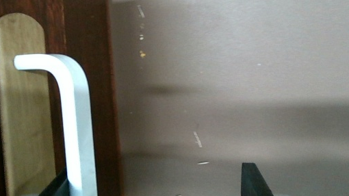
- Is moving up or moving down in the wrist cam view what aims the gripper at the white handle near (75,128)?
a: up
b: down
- a: up
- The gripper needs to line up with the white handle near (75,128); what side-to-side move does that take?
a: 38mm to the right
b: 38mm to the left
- b: 38mm to the left
